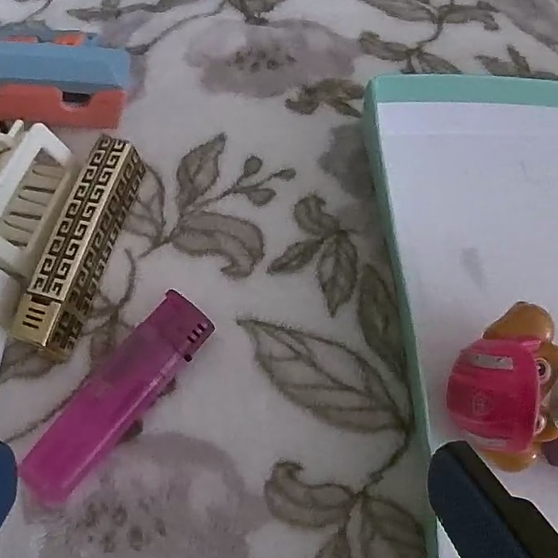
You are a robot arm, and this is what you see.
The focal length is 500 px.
Suppose you stand behind the camera facing the same way. Which shoulder, right or left, is the translucent pink lighter closer to?
Left

If a hand at the photo's centre reaches for the translucent pink lighter, does it go left or right?
Left

